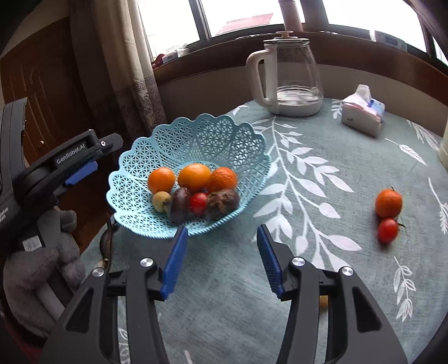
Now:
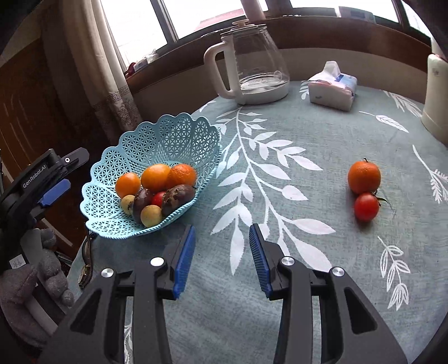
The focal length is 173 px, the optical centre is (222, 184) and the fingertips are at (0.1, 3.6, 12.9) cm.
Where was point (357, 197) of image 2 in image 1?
[381, 221]
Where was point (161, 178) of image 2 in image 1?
[201, 179]
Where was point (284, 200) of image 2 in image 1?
[321, 216]
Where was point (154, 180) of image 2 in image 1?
[194, 180]
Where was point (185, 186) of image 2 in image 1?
[232, 191]
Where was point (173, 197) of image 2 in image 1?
[221, 201]
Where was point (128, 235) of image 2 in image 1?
[162, 234]
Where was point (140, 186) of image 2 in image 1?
[175, 183]
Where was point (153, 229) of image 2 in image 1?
[201, 232]
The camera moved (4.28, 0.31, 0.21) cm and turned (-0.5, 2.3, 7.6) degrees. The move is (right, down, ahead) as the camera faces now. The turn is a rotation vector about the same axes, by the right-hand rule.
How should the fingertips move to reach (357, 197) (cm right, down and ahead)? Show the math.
Match in image 1: (381, 221)
Lens distortion: too large to triangulate
Depth by eye ≈ 14.1 cm
Right of the camera ≈ 14.3 cm
Down from the camera ≈ 1.3 cm
From the fingertips = (right, down, depth) - fingertips = (14.3, 1.3, 14.1) - (0.1, 3.6, 12.9) = (14.2, -2.3, 1.2) cm
Between the fingers? no
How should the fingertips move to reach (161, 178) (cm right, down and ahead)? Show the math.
Match in image 1: (201, 179)
Lens distortion: too large to triangulate
Depth by eye ≈ 20.8 cm
Right of the camera ≈ -7.8 cm
Down from the camera ≈ -0.8 cm
From the fingertips = (right, down, depth) - fingertips = (-7.8, -0.8, 20.8) - (0.1, 3.6, 12.9) = (-7.9, -4.4, 7.9) cm
Between the fingers? no
